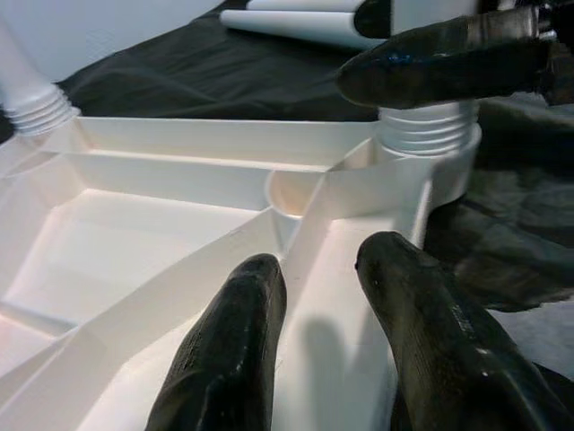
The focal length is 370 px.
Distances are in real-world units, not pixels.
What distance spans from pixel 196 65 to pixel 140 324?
35.2 centimetres

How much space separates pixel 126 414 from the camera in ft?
0.460

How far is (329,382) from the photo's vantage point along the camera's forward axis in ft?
0.433

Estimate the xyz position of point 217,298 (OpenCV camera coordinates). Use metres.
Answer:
(-0.015, 0.017, 0.077)

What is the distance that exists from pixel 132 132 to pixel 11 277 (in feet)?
0.416

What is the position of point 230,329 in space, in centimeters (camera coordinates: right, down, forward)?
(-1.1, 2.0, 6.5)

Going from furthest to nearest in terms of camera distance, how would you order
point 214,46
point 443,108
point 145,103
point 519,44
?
point 214,46, point 145,103, point 443,108, point 519,44

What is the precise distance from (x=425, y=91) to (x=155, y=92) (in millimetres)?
328

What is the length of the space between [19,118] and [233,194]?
0.204 metres

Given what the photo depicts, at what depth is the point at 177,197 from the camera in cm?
23.7

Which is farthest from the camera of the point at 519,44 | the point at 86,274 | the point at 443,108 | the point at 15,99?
the point at 15,99

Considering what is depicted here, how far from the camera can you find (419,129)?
0.561 ft

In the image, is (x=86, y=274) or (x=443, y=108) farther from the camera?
(x=86, y=274)

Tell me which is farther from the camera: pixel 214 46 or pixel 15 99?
pixel 214 46

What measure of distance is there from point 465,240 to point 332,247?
6.7cm

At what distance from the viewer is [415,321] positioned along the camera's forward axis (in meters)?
0.069

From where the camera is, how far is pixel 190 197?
9.14 inches

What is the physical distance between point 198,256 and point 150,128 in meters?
0.145

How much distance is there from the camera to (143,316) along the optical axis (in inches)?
6.27

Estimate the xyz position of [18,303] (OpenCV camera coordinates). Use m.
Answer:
(-0.149, 0.048, 0.199)

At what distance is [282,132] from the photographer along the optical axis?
0.229 meters

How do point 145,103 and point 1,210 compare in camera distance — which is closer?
point 1,210

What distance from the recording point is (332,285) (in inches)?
6.41
